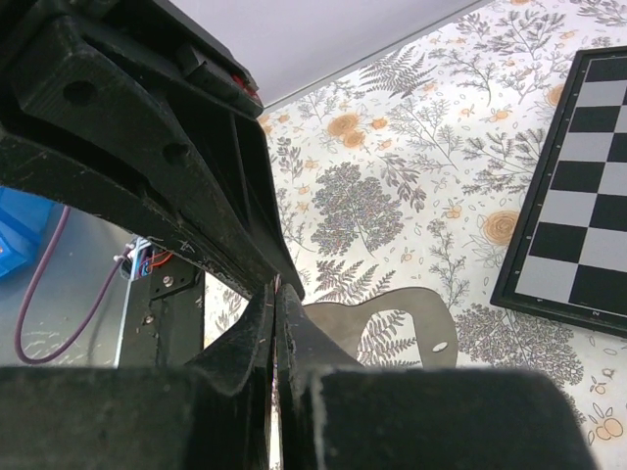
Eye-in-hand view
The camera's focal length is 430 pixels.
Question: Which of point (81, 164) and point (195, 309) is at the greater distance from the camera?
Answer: Point (195, 309).

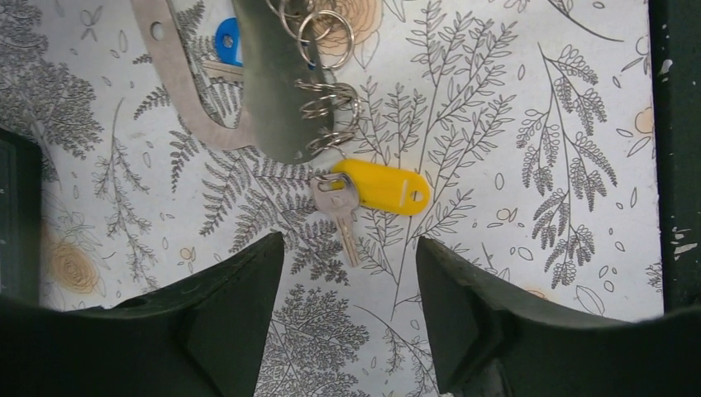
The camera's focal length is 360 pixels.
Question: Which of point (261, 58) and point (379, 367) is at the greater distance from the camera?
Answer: Point (379, 367).

